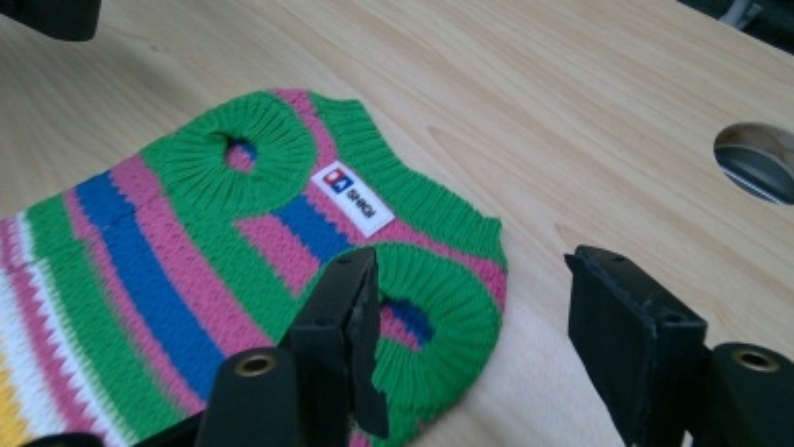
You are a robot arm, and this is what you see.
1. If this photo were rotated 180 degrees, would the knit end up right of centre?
yes
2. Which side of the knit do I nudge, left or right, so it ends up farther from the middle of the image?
right
